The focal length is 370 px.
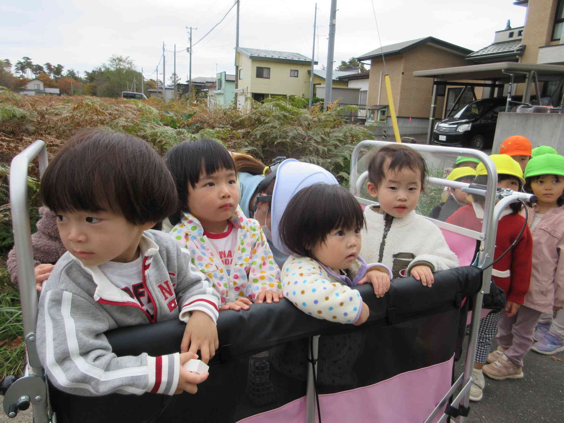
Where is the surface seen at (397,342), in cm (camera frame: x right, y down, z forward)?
(46, 52, 148)

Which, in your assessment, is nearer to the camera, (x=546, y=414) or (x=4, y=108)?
(x=546, y=414)

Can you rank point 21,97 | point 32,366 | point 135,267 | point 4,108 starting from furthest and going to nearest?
point 21,97
point 4,108
point 135,267
point 32,366

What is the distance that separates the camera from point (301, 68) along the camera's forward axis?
38906 millimetres

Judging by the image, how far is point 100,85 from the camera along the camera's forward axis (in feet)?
162

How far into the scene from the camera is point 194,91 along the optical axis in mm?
8148

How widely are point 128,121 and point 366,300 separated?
12.6 feet

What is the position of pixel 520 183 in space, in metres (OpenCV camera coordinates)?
(1.67, -0.20, 2.62)

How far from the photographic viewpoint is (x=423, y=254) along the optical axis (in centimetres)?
173

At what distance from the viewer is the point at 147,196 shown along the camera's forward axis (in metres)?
0.99

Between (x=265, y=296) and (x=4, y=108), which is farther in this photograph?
(x=4, y=108)

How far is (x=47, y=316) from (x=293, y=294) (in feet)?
2.22

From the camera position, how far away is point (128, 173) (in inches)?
37.1

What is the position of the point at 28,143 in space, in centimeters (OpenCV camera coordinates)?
(-243, -65, 357)

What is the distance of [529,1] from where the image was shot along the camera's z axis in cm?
1777

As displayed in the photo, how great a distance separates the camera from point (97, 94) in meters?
45.0

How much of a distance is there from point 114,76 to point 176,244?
187ft

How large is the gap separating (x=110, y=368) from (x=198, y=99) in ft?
23.3

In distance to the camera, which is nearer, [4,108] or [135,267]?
[135,267]

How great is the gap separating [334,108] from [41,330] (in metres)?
6.17

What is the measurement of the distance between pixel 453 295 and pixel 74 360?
1.37 metres

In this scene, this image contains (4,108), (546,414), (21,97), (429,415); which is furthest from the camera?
(21,97)

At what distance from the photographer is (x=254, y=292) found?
5.15 ft
